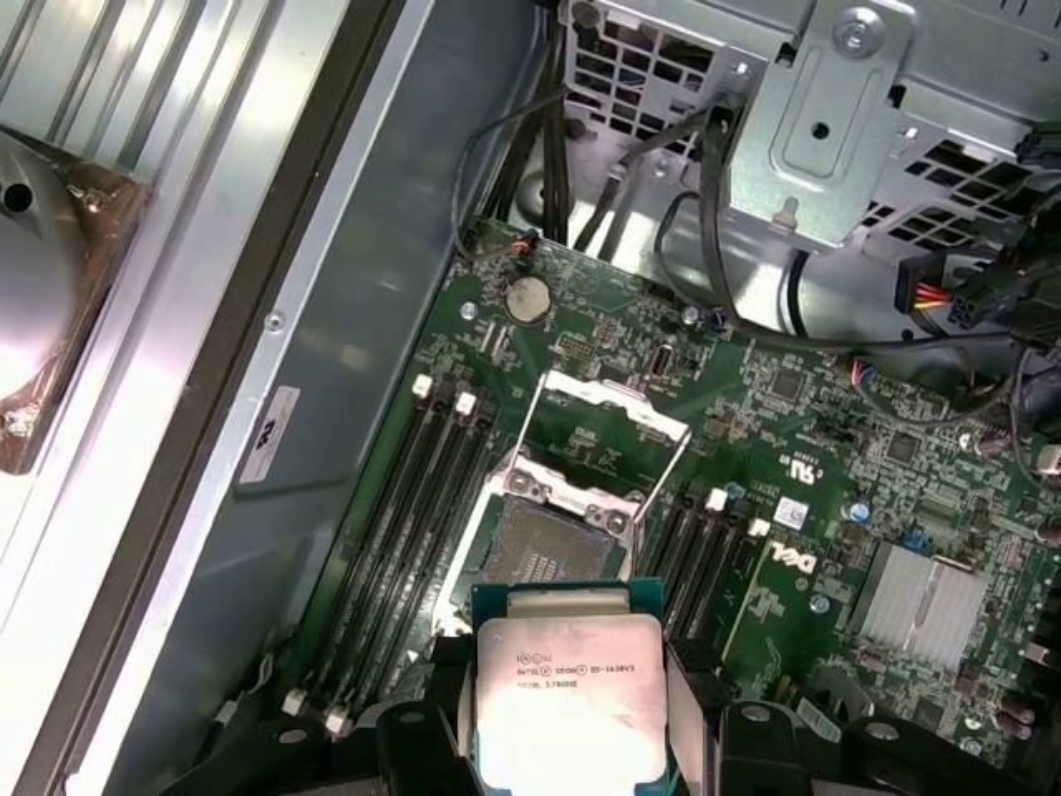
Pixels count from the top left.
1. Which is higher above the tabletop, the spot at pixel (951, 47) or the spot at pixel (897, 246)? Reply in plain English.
The one that's higher is the spot at pixel (951, 47).
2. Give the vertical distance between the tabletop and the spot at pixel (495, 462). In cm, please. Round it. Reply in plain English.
Measured up from the tabletop, the spot at pixel (495, 462) is at 2 centimeters.
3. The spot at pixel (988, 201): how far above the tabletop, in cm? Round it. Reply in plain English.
Relative to the tabletop, the height of the spot at pixel (988, 201) is 6 centimeters.
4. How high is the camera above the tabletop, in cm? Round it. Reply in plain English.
The camera is 31 centimeters above the tabletop.
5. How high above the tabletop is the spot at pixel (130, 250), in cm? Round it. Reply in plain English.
Measured up from the tabletop, the spot at pixel (130, 250) is at 0 centimeters.
